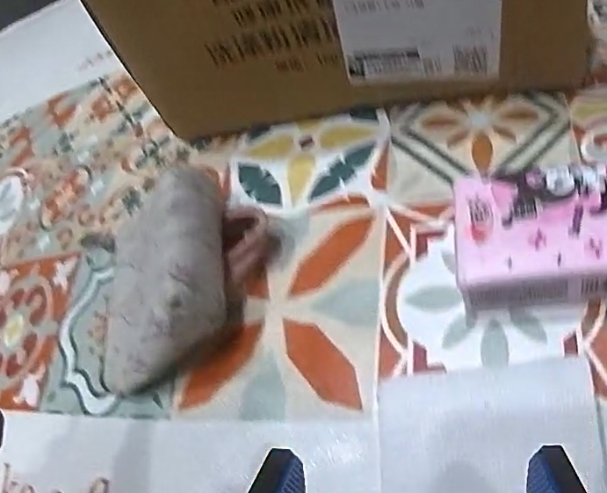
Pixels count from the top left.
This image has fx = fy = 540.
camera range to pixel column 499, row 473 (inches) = 6.2
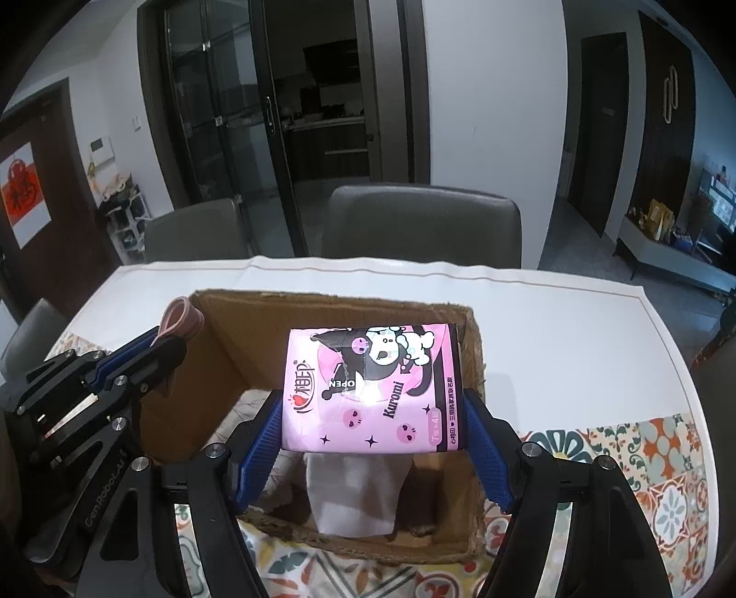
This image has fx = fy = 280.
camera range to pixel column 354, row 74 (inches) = 91.9
